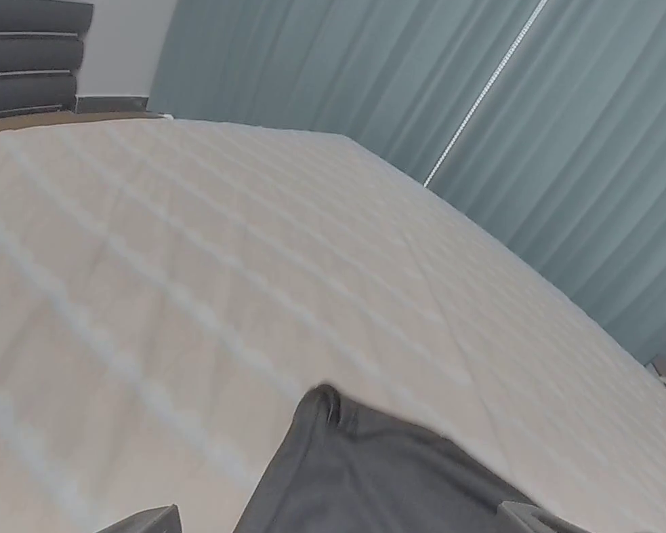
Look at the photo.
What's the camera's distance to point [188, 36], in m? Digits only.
1.678
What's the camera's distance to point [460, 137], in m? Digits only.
1.331
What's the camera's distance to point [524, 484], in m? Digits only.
0.263
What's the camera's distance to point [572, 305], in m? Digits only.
1.014
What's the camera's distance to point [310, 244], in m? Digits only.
0.443
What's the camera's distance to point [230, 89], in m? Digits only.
1.684
